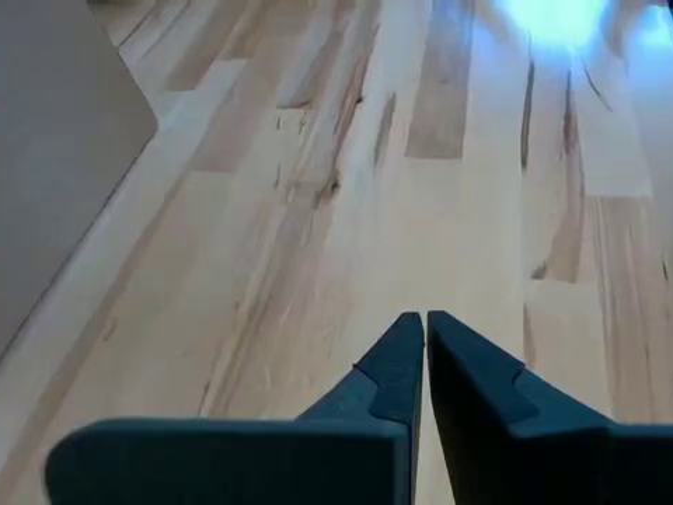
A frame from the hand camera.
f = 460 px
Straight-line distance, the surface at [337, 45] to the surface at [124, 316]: 32.3 cm.
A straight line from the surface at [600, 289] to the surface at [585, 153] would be 12.1 cm long.
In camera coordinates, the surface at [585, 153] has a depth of 32.0 cm.
